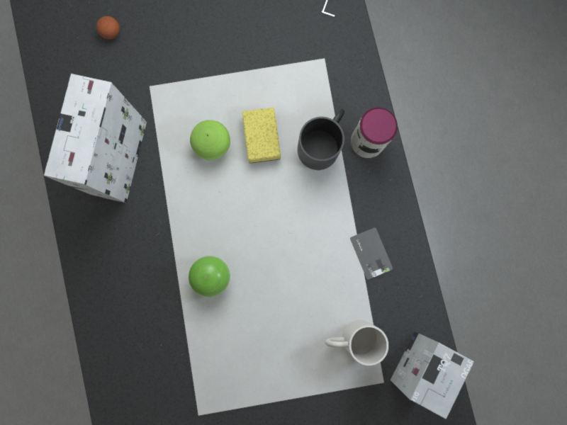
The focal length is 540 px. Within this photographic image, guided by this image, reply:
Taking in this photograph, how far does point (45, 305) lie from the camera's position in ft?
5.39

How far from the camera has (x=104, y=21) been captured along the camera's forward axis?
102.9 cm

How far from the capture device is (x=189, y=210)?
1034 mm

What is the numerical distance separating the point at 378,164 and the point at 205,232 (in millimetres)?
359

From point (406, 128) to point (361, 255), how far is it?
0.81 m

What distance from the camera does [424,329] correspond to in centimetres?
101.8

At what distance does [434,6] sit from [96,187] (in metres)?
1.35

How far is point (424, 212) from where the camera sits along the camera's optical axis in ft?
5.53

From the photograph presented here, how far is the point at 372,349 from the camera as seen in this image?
1.00 m

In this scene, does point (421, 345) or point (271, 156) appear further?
point (271, 156)

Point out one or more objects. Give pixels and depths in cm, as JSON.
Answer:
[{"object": "sponge", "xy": [261, 135], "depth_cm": 101.7}, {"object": "mug", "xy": [321, 142], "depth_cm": 104.7}, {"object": "card", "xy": [371, 253], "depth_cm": 102.9}, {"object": "box", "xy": [96, 139], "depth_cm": 81.9}]

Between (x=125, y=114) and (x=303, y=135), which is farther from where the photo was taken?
(x=303, y=135)

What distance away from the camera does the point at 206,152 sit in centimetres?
98.7

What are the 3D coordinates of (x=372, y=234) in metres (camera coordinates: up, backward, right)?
(-0.041, -1.032, 0.169)

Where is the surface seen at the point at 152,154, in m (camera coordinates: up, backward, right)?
(0.112, -1.046, -0.254)

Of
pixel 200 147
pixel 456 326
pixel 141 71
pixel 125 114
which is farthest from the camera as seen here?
pixel 456 326

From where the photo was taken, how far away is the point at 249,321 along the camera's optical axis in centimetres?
101.4

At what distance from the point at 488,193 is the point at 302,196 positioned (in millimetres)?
892
